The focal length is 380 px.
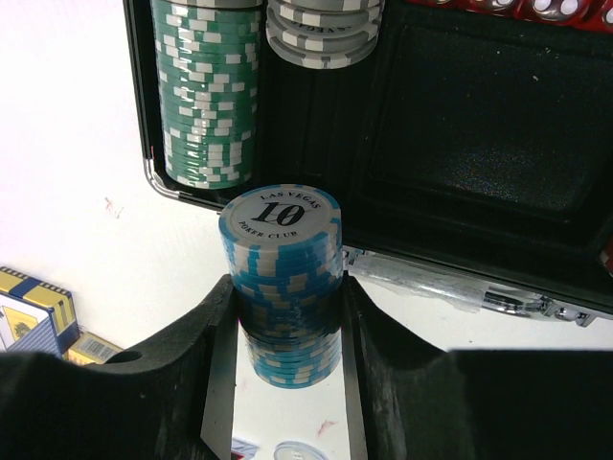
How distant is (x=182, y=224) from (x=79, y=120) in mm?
82

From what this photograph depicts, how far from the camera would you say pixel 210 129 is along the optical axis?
145 mm

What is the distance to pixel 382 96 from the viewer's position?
0.15 m

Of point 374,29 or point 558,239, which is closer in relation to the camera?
point 374,29

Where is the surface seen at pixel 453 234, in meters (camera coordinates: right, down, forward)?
(0.061, 0.001, 0.158)

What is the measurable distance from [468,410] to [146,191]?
0.23 metres

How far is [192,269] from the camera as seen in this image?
25.3cm

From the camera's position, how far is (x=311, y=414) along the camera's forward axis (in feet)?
1.01

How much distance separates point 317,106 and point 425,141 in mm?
49

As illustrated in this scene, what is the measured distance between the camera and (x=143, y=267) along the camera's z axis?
26.6cm

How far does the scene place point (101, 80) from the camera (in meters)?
0.20

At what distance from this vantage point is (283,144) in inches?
6.96

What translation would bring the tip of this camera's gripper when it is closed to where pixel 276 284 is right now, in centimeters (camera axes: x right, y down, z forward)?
(-0.4, -0.4, -3.3)

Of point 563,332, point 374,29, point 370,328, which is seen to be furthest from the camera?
point 563,332

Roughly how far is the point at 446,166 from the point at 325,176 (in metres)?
0.06

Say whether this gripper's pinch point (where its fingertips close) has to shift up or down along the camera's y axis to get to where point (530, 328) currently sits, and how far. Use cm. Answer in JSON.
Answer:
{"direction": "down", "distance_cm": 3.4}

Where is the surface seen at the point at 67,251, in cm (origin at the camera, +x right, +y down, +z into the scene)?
(-18.0, 1.5, 27.8)

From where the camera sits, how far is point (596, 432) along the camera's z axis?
30 mm

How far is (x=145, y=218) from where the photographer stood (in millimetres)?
240

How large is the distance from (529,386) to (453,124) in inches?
5.62

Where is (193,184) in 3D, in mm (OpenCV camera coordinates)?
(-48, -20, 158)

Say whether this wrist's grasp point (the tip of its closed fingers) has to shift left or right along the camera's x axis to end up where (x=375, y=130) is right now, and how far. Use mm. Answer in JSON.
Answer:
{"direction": "right", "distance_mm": 34}

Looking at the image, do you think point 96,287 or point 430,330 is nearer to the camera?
point 430,330

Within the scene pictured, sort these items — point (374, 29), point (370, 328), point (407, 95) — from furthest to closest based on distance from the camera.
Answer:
1. point (407, 95)
2. point (374, 29)
3. point (370, 328)

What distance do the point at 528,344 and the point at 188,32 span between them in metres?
0.23

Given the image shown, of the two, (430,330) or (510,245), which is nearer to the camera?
(510,245)

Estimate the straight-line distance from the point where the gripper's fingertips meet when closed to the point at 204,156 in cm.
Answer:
6.1
